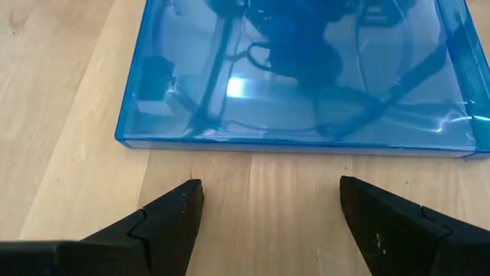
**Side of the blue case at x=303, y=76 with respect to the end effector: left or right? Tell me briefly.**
To bring the tool in line with the blue case at x=303, y=76, nudge it right.

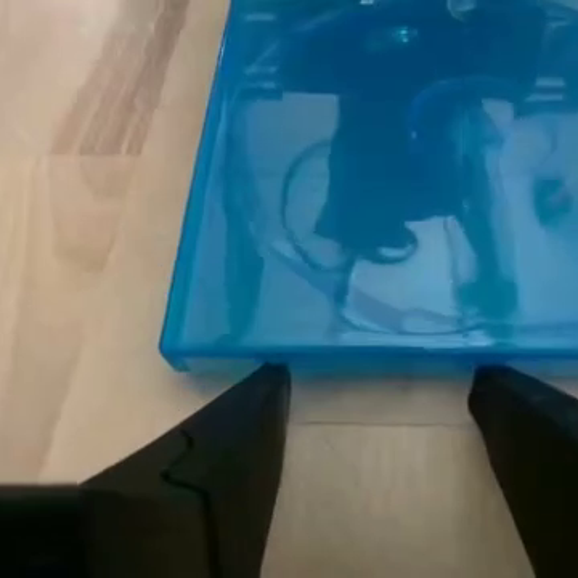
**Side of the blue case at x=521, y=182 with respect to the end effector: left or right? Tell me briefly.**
To bring the tool in line with the blue case at x=521, y=182, nudge it right.

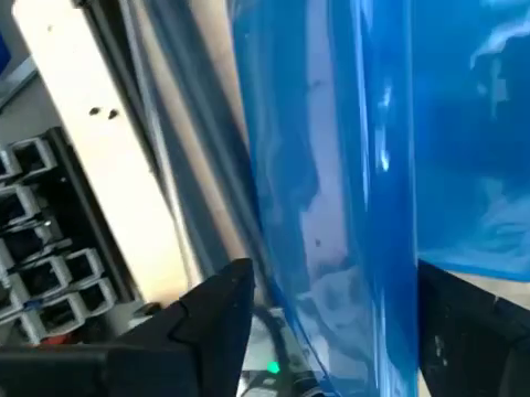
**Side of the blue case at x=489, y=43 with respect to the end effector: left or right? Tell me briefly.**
To bring the tool in line with the blue case at x=489, y=43, nudge it right.

